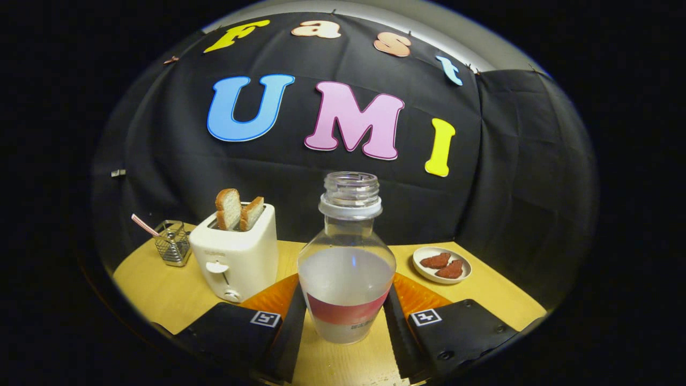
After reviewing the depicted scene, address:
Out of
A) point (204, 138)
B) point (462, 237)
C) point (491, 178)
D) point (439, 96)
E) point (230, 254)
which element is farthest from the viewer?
point (462, 237)

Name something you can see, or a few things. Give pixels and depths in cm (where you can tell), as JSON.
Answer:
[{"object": "wire basket", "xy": [172, 243]}, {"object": "bench", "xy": [161, 289]}, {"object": "plate", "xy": [442, 264], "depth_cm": 42.5}, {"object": "toaster", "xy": [236, 257], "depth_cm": 18.8}, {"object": "uncapped bottle", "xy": [346, 257], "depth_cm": 9.1}]

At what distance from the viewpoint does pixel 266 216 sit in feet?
1.000

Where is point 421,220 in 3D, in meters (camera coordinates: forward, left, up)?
(0.745, -0.335, -0.104)

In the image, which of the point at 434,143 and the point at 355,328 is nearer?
the point at 355,328

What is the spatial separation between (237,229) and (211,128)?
0.451 meters

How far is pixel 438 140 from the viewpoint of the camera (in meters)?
0.673

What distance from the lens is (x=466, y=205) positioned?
2.789 feet

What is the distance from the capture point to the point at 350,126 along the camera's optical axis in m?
0.551

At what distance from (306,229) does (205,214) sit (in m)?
0.389

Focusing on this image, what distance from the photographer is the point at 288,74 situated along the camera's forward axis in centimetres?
44.5

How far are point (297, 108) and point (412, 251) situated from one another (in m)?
0.666

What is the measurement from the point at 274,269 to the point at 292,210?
0.898 ft

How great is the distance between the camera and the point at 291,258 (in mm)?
417

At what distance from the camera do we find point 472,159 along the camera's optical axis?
0.782 metres

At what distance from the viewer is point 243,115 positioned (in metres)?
0.442

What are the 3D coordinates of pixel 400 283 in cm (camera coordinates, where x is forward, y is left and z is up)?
(11.1, -3.8, -7.0)

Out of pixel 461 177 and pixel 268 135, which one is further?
pixel 461 177
